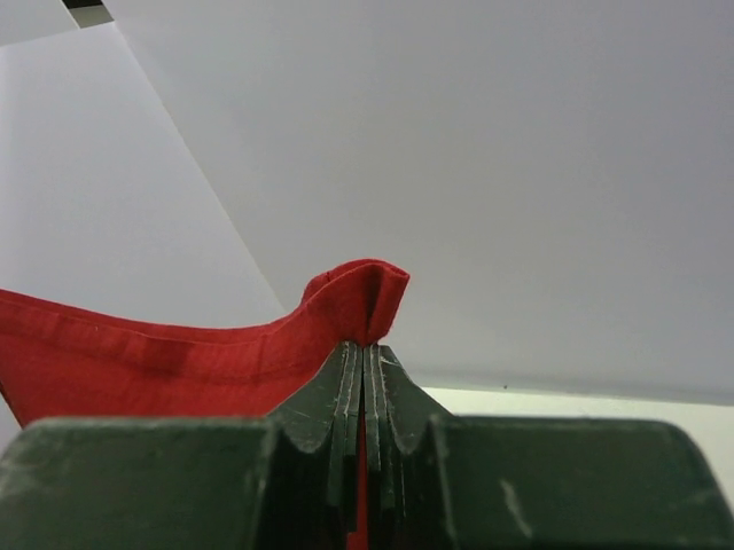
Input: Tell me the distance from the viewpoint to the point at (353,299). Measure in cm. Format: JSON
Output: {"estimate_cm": 14}
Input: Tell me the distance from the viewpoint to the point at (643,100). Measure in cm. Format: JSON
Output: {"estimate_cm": 55}
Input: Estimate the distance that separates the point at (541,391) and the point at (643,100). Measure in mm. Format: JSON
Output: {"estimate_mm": 553}
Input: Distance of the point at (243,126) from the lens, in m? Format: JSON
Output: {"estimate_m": 0.88}
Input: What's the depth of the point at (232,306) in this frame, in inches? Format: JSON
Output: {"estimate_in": 41}
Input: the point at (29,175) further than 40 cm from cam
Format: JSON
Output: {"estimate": true}
